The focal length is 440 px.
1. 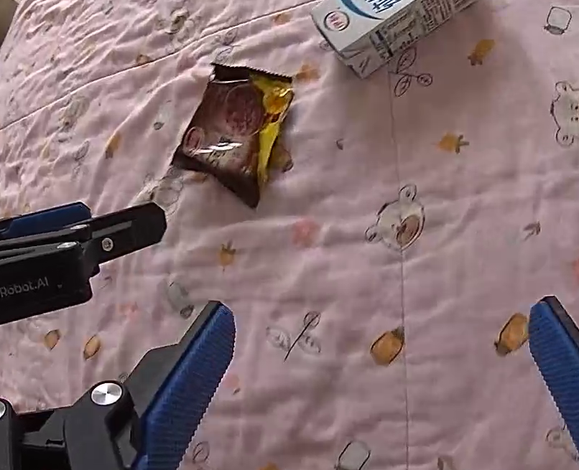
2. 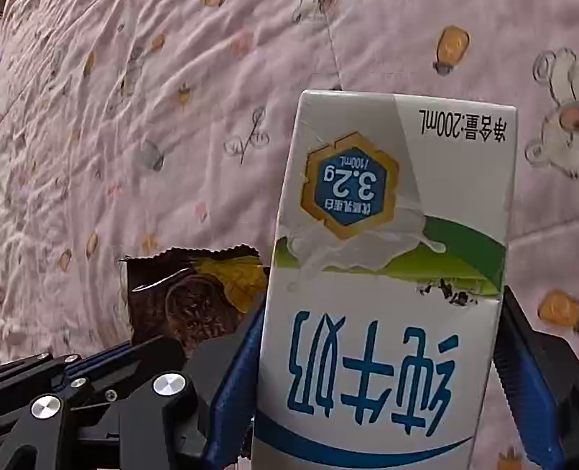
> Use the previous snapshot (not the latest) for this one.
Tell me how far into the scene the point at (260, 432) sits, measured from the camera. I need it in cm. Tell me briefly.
The estimated depth of the point at (260, 432) from the camera is 26.6 cm.
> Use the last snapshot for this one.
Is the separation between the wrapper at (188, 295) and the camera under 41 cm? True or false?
True
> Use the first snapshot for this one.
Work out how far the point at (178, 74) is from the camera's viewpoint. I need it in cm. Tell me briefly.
The point at (178, 74) appears at a camera distance of 36.6 cm.
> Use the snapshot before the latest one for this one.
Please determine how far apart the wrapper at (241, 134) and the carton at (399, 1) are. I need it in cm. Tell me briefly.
The carton at (399, 1) lies at a distance from the wrapper at (241, 134) of about 14.0 cm.
